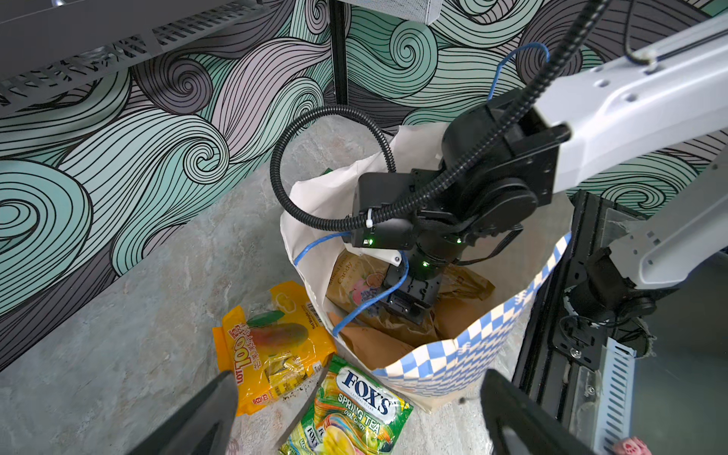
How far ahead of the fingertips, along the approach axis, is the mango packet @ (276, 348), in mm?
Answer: about 203 mm
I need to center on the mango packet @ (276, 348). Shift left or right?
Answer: left
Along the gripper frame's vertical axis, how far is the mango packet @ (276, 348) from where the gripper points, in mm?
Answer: down by 218 mm
